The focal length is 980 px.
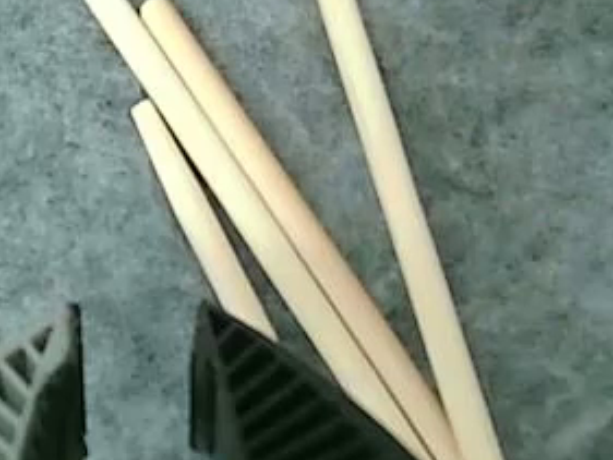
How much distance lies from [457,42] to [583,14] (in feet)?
0.072

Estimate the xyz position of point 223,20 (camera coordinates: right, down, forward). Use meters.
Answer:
(-0.014, -0.035, 0.162)

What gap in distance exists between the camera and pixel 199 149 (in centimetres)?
15.6

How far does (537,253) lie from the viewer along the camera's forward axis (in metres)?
0.165

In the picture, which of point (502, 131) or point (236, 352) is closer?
point (236, 352)

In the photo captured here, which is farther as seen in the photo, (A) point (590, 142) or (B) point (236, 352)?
(A) point (590, 142)

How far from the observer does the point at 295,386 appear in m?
0.113

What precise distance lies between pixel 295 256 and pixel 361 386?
0.023 meters

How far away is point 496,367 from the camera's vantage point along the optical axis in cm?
16.3

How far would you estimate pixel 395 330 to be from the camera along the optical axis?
16.0cm

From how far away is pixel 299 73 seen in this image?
0.535ft

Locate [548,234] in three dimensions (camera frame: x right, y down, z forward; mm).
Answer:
(39, 1, 166)

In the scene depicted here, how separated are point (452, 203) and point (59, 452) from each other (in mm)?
80

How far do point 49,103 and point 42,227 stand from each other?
2.0 cm

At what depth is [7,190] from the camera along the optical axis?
0.505ft

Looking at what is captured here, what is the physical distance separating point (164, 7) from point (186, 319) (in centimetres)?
5.1

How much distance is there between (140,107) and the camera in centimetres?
15.7

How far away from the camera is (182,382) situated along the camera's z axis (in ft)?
0.507

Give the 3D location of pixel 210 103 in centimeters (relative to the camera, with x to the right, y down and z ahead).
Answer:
(-1.5, -2.0, 15.7)

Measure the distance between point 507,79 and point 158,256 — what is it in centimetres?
6.5
